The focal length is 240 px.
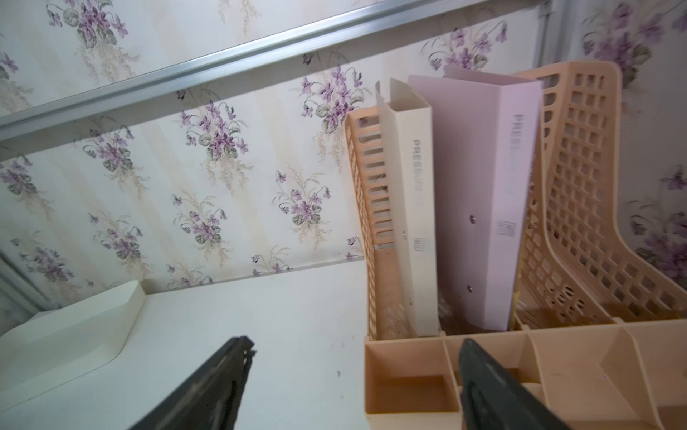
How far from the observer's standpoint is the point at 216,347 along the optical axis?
0.417 m

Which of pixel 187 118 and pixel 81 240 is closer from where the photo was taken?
pixel 187 118

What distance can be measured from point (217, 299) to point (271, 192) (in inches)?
9.67

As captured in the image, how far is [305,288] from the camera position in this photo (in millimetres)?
488

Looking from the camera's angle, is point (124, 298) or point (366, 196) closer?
point (366, 196)

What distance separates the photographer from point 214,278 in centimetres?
62.4

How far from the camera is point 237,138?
1.495 feet

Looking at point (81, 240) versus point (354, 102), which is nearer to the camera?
point (354, 102)

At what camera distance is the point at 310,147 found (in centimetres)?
46.0

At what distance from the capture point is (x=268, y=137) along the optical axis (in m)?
0.453

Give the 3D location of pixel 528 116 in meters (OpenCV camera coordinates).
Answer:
(0.113, -0.056, 0.148)

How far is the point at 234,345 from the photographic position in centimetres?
9.0

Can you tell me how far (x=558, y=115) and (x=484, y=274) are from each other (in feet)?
0.983

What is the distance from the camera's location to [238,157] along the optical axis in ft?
1.553

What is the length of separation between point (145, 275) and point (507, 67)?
0.892 metres

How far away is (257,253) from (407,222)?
0.481 meters

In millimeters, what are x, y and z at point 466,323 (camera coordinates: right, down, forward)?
(150, 126, 297)
